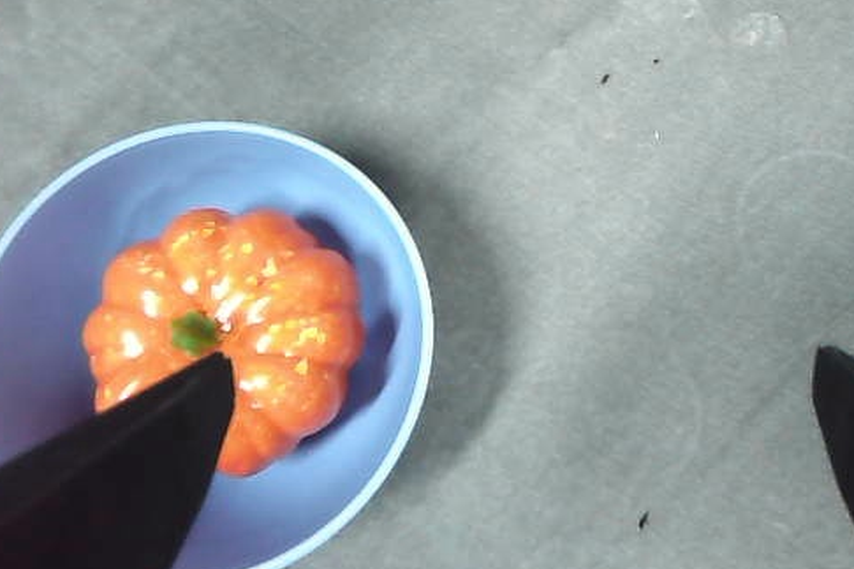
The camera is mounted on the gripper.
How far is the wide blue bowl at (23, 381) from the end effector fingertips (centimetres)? 19.5 centimetres.
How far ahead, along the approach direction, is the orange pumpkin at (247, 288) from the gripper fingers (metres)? 0.105 metres.
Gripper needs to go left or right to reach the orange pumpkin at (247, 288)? Left.
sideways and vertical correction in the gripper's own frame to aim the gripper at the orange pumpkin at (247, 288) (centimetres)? Left 8.3 centimetres / down 4.2 centimetres.
